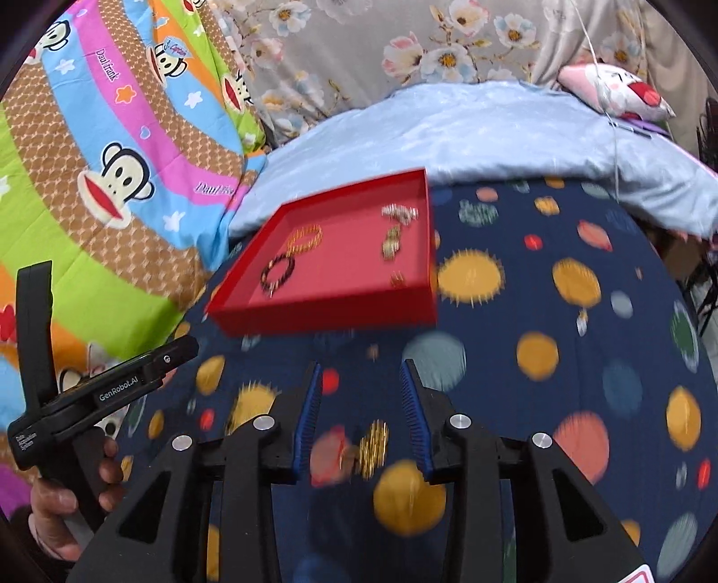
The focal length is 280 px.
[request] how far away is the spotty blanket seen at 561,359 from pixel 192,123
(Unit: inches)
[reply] The actual distance between pixel 192,123 and the spotty blanket seen at 561,359 is close to 38.2 inches.
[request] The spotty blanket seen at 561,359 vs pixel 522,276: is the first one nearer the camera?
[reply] yes
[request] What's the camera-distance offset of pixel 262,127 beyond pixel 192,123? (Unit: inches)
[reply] Relative to pixel 192,123, pixel 262,127 is further back by 11.5 inches.
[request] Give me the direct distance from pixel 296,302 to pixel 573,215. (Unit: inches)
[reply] Measured point to point, pixel 296,302 and pixel 573,215 are 13.4 inches apart.
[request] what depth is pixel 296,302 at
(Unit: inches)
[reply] Pixel 296,302 sits 9.1 inches from the camera.
